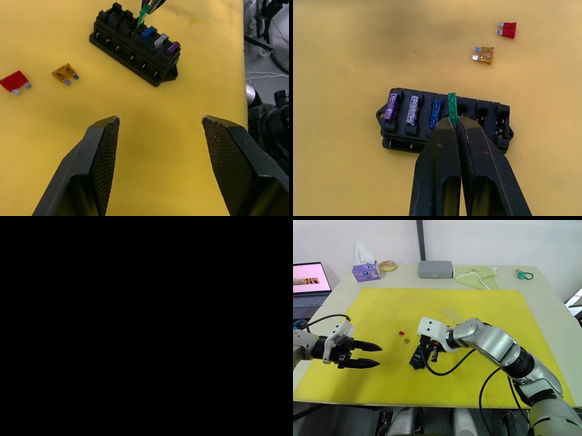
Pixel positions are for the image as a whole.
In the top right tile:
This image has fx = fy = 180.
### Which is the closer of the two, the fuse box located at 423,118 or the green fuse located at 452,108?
It's the green fuse.

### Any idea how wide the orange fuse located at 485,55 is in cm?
1.7 centimetres or so.

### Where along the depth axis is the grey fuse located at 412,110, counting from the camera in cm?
Somewhere near 11.9 centimetres.

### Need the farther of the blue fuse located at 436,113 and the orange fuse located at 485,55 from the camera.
The orange fuse, by depth.

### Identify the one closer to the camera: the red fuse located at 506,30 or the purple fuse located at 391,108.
the purple fuse

